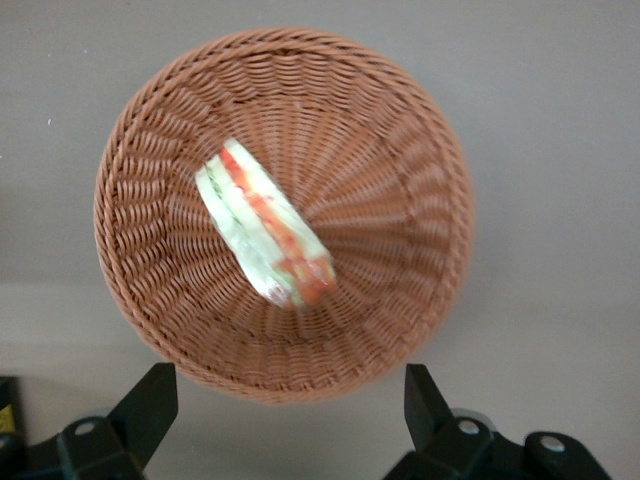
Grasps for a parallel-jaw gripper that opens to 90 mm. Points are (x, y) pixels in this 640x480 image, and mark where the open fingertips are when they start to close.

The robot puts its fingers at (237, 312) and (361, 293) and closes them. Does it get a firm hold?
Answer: No

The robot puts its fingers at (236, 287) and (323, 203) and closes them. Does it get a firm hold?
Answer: Yes

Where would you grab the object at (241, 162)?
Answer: [[235, 268], [315, 214]]

